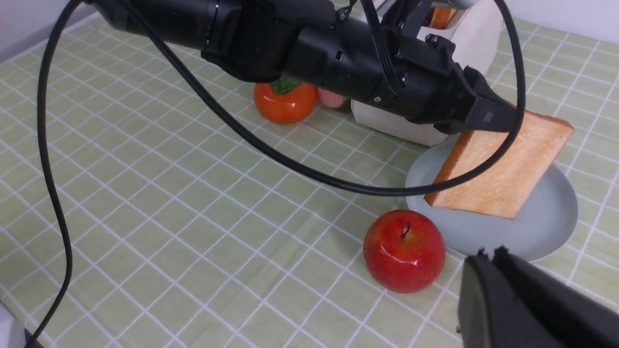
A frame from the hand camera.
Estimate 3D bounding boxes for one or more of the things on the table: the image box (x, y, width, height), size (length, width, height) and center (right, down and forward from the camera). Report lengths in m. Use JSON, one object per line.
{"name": "red apple", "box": [363, 210, 83, 83], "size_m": [0.071, 0.070, 0.073], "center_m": [0.093, 0.089, 0.434]}

